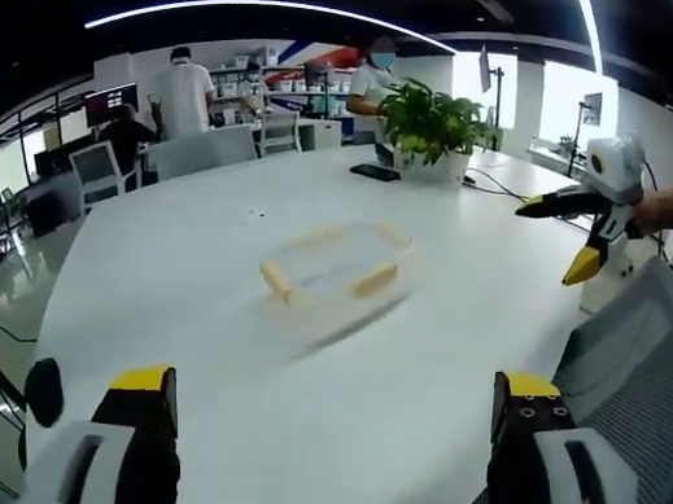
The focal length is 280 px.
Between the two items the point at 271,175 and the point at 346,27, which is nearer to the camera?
the point at 271,175

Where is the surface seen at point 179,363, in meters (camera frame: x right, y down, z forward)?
(-0.173, 0.124, 0.250)

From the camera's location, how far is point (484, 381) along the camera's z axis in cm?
23.7

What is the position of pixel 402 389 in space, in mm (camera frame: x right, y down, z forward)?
(64, 135, 240)

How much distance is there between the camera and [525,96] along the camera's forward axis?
3764mm

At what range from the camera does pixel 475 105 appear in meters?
0.660

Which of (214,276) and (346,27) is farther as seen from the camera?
(346,27)

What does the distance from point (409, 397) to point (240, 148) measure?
117.6 centimetres

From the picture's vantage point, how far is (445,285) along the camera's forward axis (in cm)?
37.9

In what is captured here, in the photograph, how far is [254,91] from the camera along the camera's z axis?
4239mm

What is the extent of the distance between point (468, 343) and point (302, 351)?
7.55 inches

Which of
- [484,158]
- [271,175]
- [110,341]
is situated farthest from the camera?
[484,158]

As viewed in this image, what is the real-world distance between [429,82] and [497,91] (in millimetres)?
4683

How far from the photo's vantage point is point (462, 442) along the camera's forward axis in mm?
182

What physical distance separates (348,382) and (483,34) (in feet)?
21.415

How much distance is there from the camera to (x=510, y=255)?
449 millimetres

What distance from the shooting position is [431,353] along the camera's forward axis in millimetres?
276
